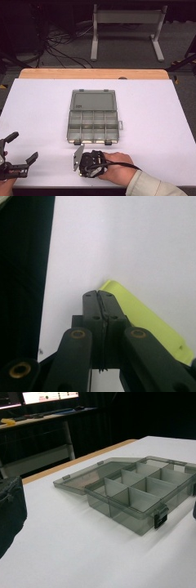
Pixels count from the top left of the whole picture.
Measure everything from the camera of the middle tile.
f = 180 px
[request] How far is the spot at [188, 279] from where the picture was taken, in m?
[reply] Somewhere near 0.118 meters.
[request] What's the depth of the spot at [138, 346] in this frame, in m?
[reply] I'd estimate 0.062 meters.
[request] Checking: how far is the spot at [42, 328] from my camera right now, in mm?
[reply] Approximately 112 millimeters.
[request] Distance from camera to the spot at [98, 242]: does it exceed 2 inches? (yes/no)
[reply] yes
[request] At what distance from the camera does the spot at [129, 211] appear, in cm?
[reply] It's about 12.1 centimeters away.
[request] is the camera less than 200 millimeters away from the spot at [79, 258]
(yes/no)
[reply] yes
